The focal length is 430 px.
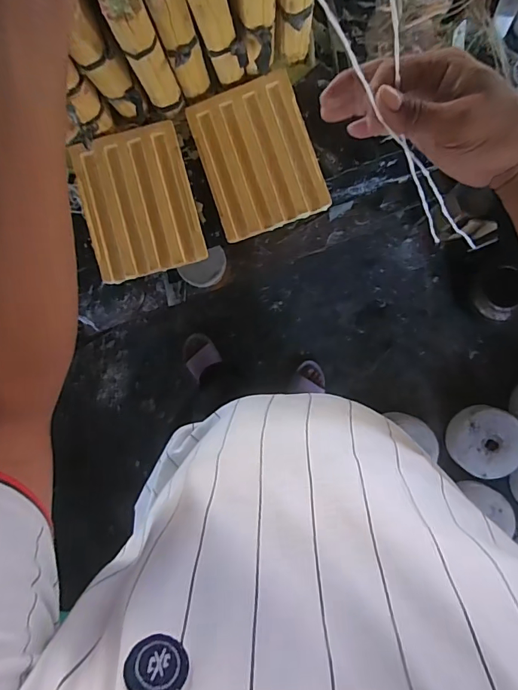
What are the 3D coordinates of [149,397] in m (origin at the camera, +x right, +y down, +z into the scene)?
(-0.377, 0.183, 1.488)

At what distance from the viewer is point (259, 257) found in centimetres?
117.3

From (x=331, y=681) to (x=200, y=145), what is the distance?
66.6 cm

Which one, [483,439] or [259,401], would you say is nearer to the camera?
[259,401]

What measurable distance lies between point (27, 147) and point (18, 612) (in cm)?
22.0

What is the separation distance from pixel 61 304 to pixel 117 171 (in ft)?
1.547

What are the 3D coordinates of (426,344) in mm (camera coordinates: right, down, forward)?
(558, -3, 1433)

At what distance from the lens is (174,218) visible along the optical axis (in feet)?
2.171

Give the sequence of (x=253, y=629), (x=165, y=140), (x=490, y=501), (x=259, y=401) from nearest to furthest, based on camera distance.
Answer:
(x=253, y=629), (x=259, y=401), (x=165, y=140), (x=490, y=501)

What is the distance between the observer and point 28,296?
0.241 meters

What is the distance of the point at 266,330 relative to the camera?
1.444m

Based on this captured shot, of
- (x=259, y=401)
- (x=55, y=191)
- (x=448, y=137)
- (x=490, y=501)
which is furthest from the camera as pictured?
(x=490, y=501)

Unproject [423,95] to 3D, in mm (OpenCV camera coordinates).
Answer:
(119, -181, 313)

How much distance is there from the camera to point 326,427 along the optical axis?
1.083ft

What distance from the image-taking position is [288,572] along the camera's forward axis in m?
0.225

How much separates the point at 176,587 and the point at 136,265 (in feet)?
1.748

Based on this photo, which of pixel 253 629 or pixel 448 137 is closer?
pixel 253 629

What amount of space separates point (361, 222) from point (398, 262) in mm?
367

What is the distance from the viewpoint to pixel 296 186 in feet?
2.129

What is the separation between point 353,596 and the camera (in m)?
0.212

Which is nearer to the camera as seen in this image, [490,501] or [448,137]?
[448,137]

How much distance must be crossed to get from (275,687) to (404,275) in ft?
4.561

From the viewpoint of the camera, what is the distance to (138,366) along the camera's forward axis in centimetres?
148.6
